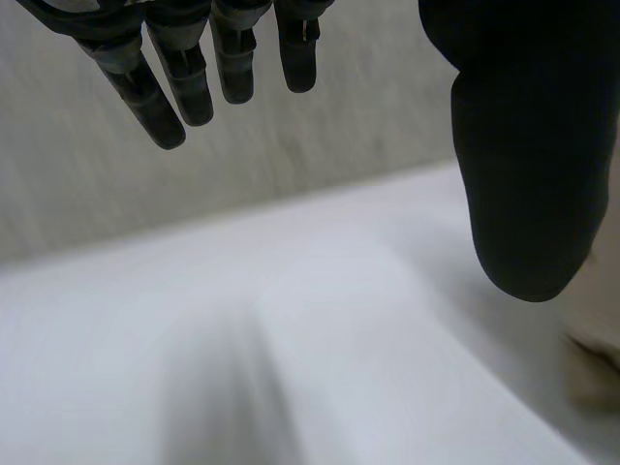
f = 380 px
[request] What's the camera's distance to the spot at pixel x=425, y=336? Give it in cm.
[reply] roughly 38.3cm
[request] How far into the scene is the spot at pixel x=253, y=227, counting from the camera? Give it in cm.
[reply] roughly 68.3cm
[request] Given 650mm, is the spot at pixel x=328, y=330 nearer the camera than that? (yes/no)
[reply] yes
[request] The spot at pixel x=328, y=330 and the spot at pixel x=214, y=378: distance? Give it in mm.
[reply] roughly 126mm
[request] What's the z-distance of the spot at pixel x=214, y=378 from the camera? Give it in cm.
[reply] roughly 37.3cm
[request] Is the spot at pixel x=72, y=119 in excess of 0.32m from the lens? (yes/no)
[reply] yes
